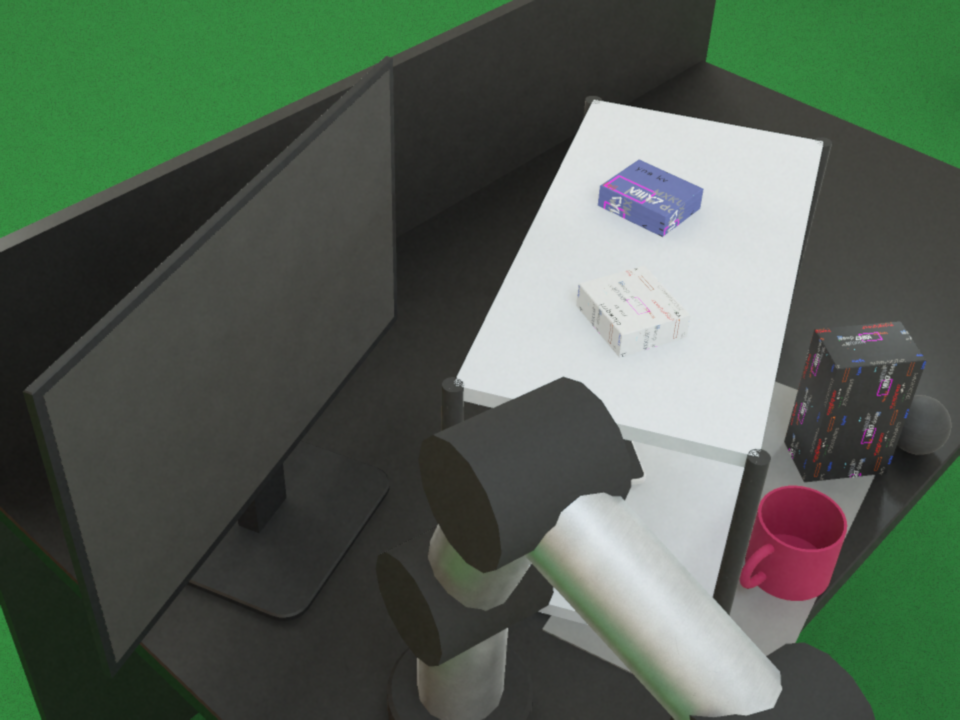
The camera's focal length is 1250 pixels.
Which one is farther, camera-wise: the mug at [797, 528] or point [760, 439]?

mug at [797, 528]

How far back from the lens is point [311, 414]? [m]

1.30

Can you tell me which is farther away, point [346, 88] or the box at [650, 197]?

point [346, 88]

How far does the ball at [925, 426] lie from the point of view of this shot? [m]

1.37

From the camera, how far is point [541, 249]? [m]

1.23

